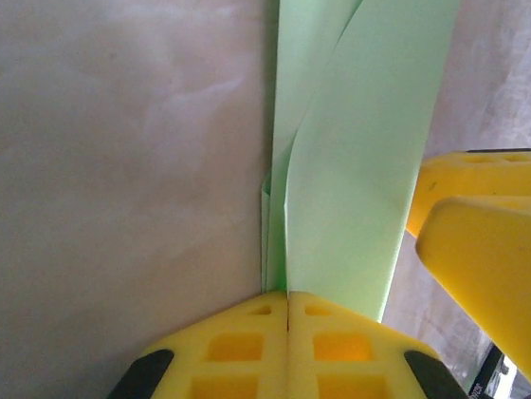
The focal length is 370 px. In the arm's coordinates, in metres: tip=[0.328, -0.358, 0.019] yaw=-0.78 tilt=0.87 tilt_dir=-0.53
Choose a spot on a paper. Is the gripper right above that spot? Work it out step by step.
Paper: pixel (357, 151)
Going straight down, the gripper lands at: (277, 305)
Gap right in the image ≈ 0.021 m
Gap up in the image ≈ 0.039 m
Image right, in the arm's axes = (cos(yaw), sin(yaw)) = (cos(-0.78), sin(-0.78)) = (0.711, -0.703)
Image up, in the arm's axes = (-sin(yaw), cos(yaw)) = (0.703, 0.711)
Move = gap right × image right + gap up × image up = 0.021 × (0.711, -0.703) + 0.039 × (0.703, 0.711) = (0.042, 0.013) m
New position = tip + move = (0.328, -0.358) + (0.042, 0.013) = (0.370, -0.345) m
Length of the move = √(0.042² + 0.013²) = 0.044 m
Lined up (within 0.02 m)? 0.044 ≥ 0.02, so no
